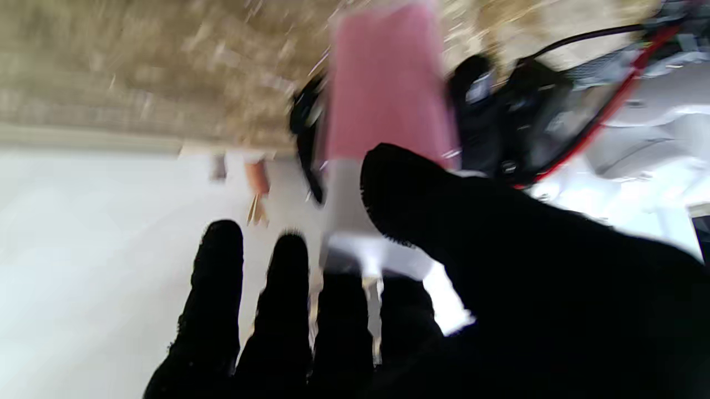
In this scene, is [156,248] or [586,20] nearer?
[586,20]

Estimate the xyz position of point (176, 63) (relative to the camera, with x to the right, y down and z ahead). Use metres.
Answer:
(-0.187, -0.149, 0.334)

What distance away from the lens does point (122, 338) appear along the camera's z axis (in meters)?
0.501

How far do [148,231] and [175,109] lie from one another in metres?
0.268

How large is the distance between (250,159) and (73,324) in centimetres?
47.9

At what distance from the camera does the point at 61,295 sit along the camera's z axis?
457mm

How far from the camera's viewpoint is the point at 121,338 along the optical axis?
49.9 centimetres

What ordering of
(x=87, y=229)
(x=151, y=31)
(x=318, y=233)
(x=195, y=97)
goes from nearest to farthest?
(x=151, y=31)
(x=195, y=97)
(x=87, y=229)
(x=318, y=233)

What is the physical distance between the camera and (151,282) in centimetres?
55.4

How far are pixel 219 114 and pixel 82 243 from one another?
1.018 feet

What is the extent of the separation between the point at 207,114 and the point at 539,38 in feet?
1.745

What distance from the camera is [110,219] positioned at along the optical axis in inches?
20.89

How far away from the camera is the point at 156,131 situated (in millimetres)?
496

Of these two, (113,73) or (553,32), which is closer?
(113,73)

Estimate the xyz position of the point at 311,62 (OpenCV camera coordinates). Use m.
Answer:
(-0.043, -0.176, 0.393)

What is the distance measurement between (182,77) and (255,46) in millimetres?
103

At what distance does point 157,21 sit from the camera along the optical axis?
0.890 feet

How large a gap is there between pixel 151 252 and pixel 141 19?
1.440 feet

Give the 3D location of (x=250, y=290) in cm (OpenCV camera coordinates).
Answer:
(-21.8, 21.4, 69.9)

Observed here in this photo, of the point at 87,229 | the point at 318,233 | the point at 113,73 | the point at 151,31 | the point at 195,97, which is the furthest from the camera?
the point at 318,233

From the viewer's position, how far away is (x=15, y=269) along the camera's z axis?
42.7cm

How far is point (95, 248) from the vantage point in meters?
0.504
